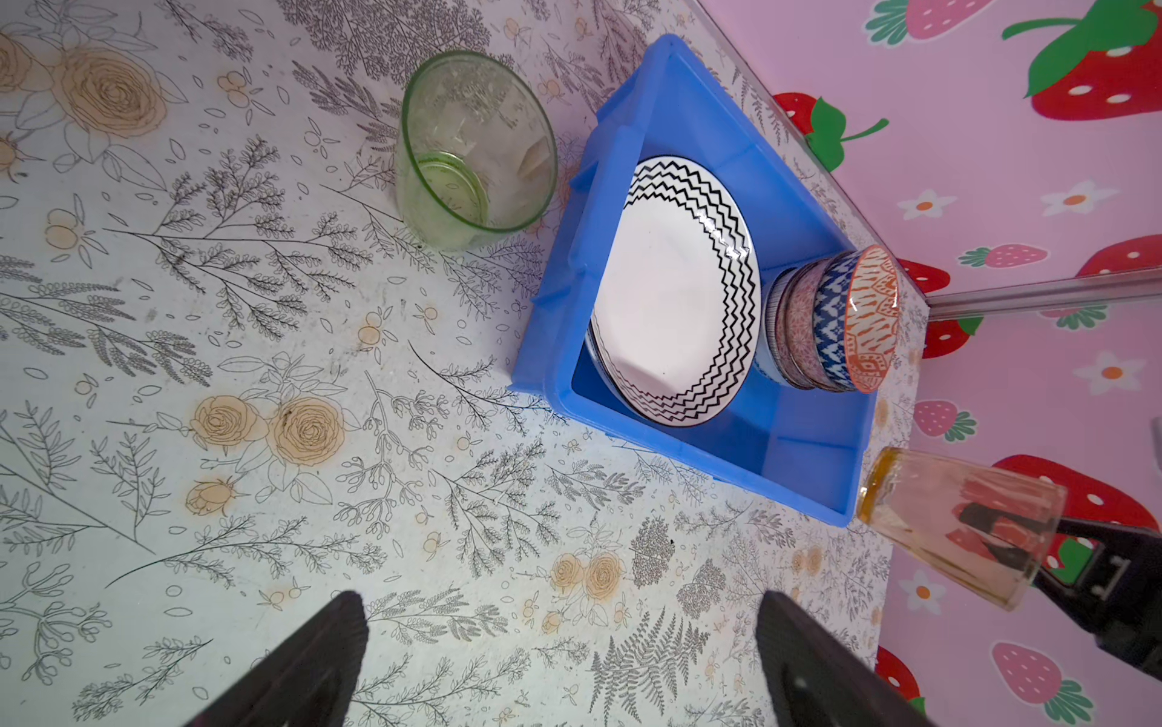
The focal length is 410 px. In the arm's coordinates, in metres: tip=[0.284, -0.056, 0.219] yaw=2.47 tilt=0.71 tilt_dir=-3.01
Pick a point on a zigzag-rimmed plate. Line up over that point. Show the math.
Zigzag-rimmed plate: pixel (675, 324)
Spot straight below the gripper: (397, 469)
Error right in the picture ≈ 0.236 m
Error up in the picture ≈ 0.107 m
Picture right, in the arm's axes = (cos(yaw), sin(yaw)) = (cos(2.47), sin(2.47)) = (-0.783, 0.622)
Picture up, in the arm's axes = (-sin(yaw), cos(yaw)) = (-0.622, -0.783)
Move = error right × picture right + error up × picture up = 0.236 × (-0.783, 0.622) + 0.107 × (-0.622, -0.783) = (-0.251, 0.063) m
New position = tip + move = (0.284, -0.056) + (-0.251, 0.063) = (0.033, 0.007) m
Length of the move = √((-0.251)² + 0.063²) = 0.259 m
Lined up before the move (within 0.02 m)? 0.259 ≥ 0.02, so no
